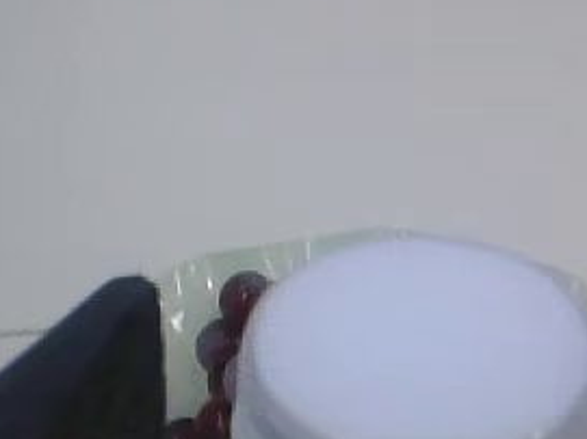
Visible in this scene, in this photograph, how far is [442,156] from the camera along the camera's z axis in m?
0.582

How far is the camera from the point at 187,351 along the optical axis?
1.248 feet

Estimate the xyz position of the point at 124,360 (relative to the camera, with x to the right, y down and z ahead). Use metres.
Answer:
(-0.016, 0.013, 0.109)

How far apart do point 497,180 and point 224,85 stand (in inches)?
7.65

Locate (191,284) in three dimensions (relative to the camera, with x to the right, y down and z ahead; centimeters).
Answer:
(-3.5, 2.2, 38.8)

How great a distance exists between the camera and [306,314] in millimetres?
120

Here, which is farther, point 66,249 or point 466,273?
point 66,249

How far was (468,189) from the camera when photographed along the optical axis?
553 millimetres

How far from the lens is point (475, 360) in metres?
0.113

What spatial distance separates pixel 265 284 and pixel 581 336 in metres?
0.258

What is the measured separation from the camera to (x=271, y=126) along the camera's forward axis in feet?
2.028

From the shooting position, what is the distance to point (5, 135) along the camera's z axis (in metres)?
0.612

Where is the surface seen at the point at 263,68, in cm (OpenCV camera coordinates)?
(-2.0, -9.7, 68.5)

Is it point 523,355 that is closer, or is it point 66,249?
point 523,355

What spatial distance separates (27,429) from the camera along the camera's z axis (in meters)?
0.091

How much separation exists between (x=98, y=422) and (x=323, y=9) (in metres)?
0.695

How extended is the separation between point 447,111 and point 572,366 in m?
0.528

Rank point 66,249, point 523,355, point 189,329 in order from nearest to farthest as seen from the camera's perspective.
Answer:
1. point 523,355
2. point 189,329
3. point 66,249

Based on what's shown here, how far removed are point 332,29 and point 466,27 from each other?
0.097 meters

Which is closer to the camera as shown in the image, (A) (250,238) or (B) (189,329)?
(B) (189,329)

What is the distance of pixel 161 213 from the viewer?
539mm

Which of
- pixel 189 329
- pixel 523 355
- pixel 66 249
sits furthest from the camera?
pixel 66 249

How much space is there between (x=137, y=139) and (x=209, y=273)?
23.1cm
